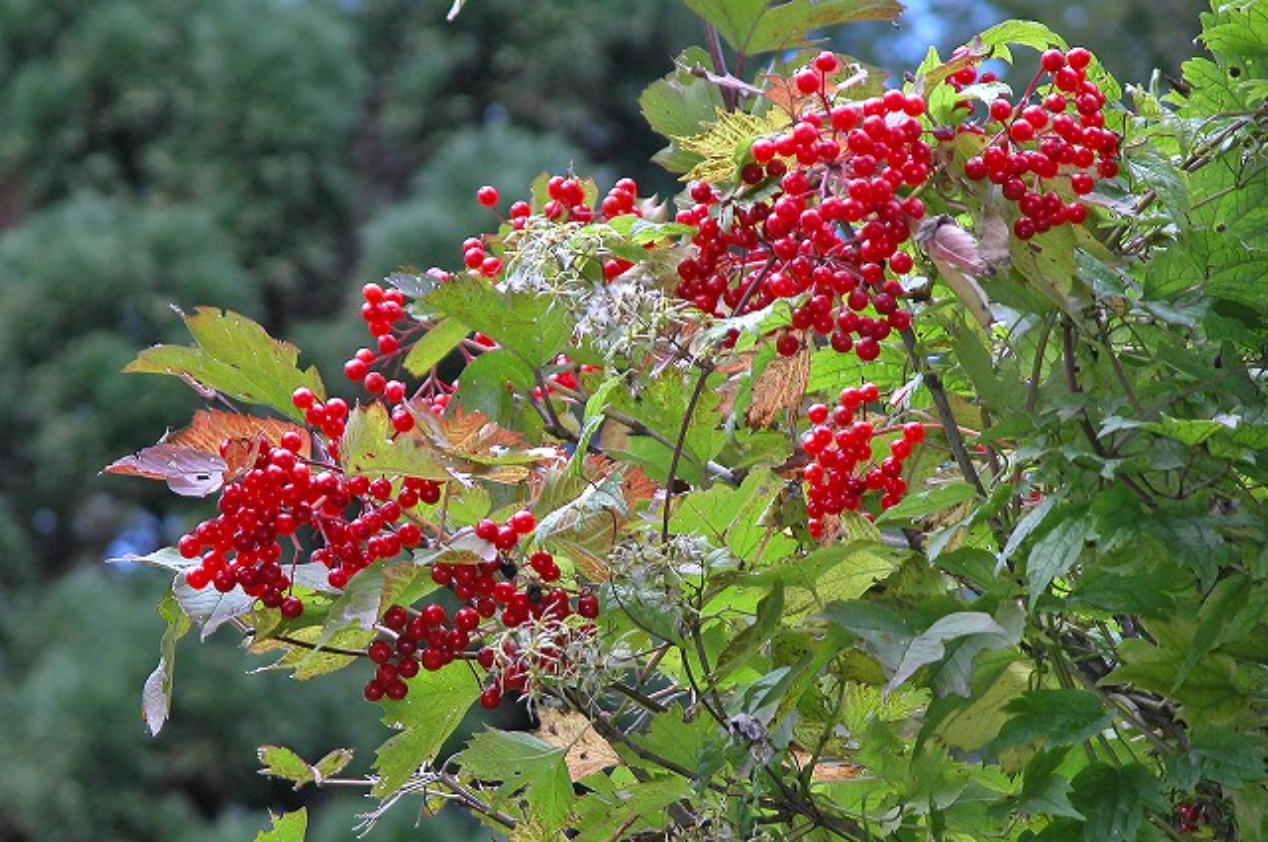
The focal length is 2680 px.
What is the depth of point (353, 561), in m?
1.007
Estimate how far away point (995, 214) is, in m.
0.975
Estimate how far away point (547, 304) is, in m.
1.028
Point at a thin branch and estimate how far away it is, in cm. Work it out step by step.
Pixel: (682, 444)
Edges: (660, 539), (704, 361)
Size in pixels = √((704 − 660)² + (539 − 361)²) = 183 px
Actual size ≈ 6.7 cm
Depth = focal length × actual size ÷ size in pixels = 2680 × 6.7 ÷ 183 = 98.1 cm
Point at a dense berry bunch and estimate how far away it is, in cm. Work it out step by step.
Pixel: (817, 220)
Edges: (745, 312), (904, 94)
Size in pixels = √((904 − 745)² + (312 − 94)²) = 270 px
Actual size ≈ 9.9 cm
Depth = focal length × actual size ÷ size in pixels = 2680 × 9.9 ÷ 270 = 98.3 cm
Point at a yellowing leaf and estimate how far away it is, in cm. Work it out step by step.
Pixel: (234, 361)
Edges: (141, 351), (321, 383)
Size in pixels = √((321 − 141)² + (383 − 351)²) = 183 px
Actual size ≈ 7.1 cm
Depth = focal length × actual size ÷ size in pixels = 2680 × 7.1 ÷ 183 = 104.0 cm
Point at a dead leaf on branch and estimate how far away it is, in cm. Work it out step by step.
Pixel: (207, 452)
Edges: (104, 472), (306, 430)
Size in pixels = √((306 − 104)² + (472 − 430)²) = 206 px
Actual size ≈ 7.9 cm
Depth = focal length × actual size ÷ size in pixels = 2680 × 7.9 ÷ 206 = 102.8 cm
